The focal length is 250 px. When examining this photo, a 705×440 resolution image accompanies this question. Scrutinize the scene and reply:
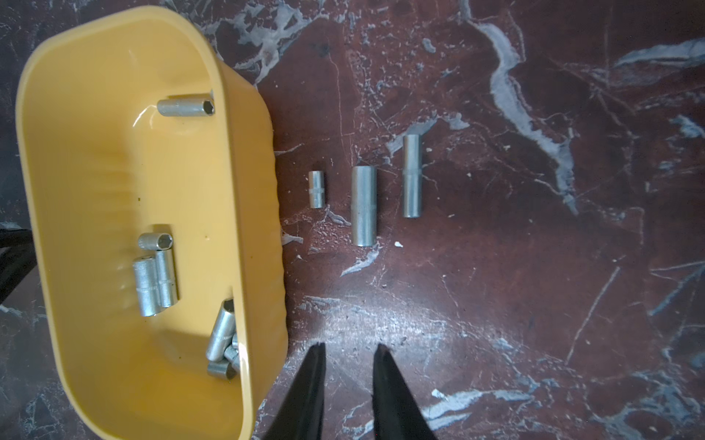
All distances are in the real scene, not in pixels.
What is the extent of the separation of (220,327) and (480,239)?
0.652 feet

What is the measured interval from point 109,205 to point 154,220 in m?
0.034

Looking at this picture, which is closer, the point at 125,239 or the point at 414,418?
the point at 414,418

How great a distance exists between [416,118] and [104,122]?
0.802 feet

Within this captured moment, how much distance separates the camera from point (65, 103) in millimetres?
175

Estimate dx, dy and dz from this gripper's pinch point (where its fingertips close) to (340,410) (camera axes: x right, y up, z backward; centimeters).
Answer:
(-0.5, -9.2, -9.9)

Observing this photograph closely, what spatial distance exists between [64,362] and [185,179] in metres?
0.148

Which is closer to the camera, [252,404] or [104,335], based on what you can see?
[252,404]

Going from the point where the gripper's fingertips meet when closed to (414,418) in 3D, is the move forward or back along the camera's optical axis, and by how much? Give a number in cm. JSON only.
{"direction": "back", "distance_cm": 3.4}

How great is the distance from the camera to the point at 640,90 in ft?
0.417

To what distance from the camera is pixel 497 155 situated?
14.8cm

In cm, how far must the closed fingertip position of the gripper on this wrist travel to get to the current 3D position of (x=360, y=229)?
7.9

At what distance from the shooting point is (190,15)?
0.636ft

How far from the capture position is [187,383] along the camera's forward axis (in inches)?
8.35

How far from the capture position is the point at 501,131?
0.146 meters

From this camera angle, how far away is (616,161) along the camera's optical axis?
0.436 feet

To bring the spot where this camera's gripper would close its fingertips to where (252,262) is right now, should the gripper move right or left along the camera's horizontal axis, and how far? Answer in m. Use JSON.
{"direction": "left", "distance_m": 0.055}

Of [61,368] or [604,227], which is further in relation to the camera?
[61,368]

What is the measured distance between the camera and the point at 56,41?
141 mm

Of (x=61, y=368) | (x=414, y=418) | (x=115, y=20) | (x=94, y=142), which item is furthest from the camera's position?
(x=94, y=142)

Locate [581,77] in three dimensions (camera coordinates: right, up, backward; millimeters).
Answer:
(127, 70, -133)

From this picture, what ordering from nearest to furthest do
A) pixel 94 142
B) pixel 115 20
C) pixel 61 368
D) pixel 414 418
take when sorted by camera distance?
pixel 414 418
pixel 115 20
pixel 61 368
pixel 94 142

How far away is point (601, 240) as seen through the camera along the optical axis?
0.138 metres

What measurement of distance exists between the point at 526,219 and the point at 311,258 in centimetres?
14.3

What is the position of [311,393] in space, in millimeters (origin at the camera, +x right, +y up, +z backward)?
(-10, -46, -69)

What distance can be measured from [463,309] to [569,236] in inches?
2.83

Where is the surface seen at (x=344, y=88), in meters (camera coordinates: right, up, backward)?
(-0.001, 0.081, -0.168)
